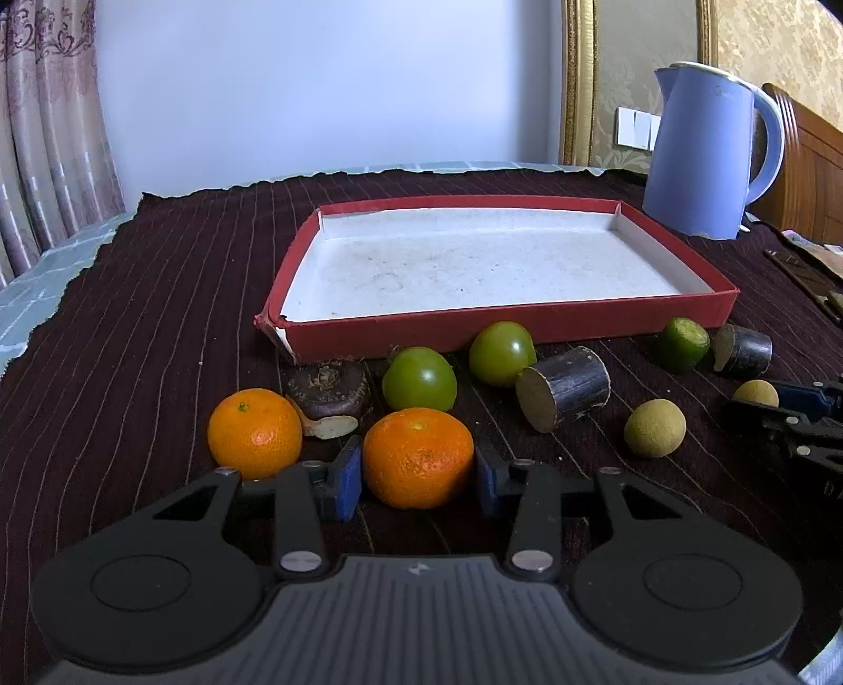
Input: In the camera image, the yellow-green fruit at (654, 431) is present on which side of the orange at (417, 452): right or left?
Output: right
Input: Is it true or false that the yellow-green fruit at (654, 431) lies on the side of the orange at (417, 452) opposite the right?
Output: false
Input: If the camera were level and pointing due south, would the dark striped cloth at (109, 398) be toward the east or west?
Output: east
